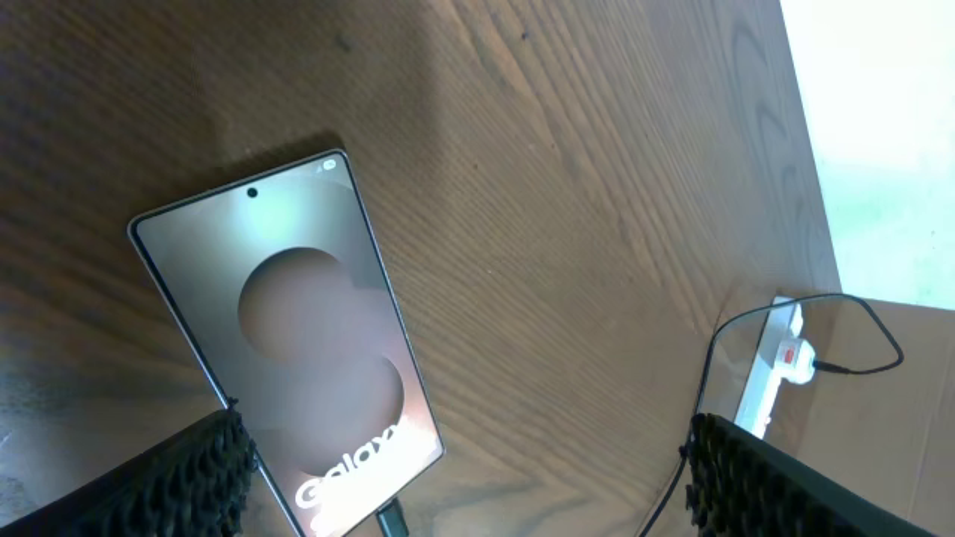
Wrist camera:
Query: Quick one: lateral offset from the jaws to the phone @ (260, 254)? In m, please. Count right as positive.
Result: -0.077
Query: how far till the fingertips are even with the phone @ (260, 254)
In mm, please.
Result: 85
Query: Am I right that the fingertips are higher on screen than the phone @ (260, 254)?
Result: no
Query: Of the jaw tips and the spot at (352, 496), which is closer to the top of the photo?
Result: the jaw tips
